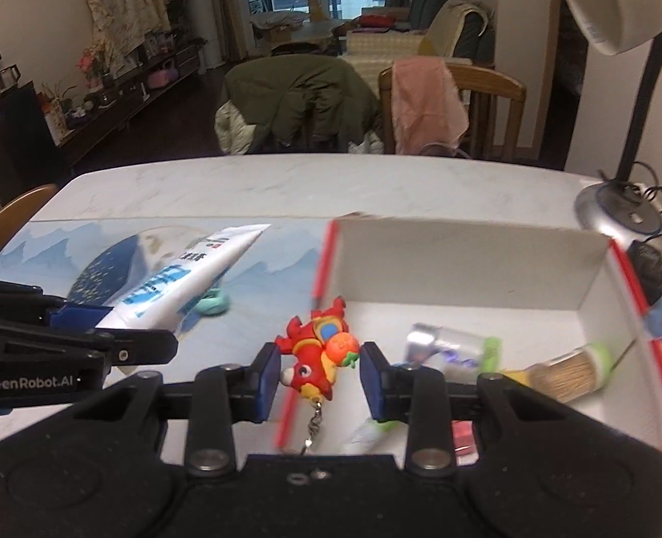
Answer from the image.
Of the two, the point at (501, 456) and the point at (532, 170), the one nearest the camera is the point at (501, 456).
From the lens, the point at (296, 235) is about 49.4 cm away.
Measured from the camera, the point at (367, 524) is 4.4 cm away.
